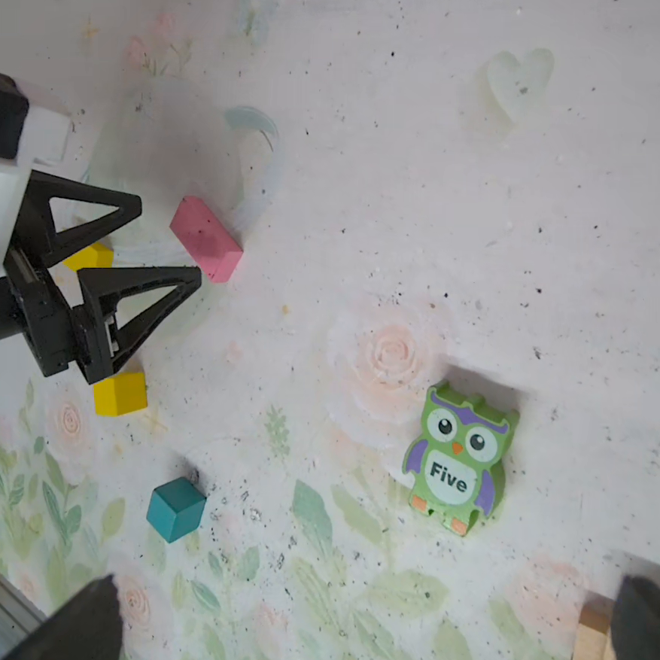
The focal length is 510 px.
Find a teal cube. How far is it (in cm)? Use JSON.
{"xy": [178, 503], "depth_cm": 39.7}
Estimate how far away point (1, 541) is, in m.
0.618
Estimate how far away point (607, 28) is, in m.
0.236
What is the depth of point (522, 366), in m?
0.270
